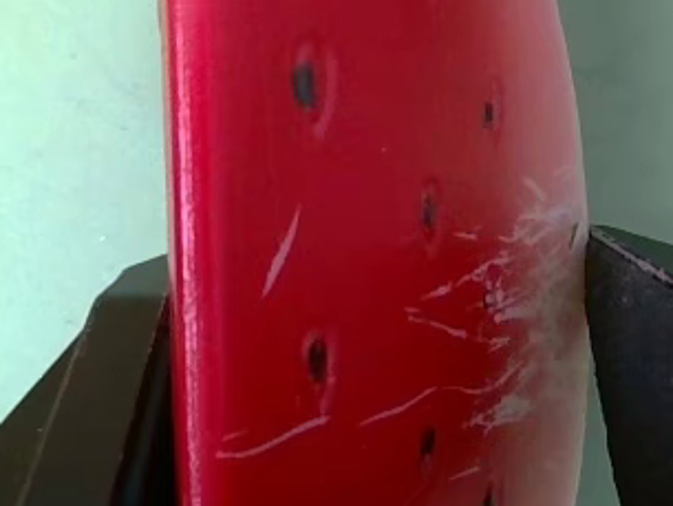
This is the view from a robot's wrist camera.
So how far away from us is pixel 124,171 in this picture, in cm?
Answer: Its depth is about 12.0 cm.
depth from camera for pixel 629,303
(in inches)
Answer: Looks like 3.4 in.
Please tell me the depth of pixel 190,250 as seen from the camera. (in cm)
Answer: It's roughly 5.7 cm from the lens.
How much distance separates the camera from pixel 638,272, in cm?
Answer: Looks like 8.4 cm.
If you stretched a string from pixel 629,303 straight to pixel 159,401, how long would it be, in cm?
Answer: Around 4.6 cm.
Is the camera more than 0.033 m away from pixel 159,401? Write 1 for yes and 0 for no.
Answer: 1
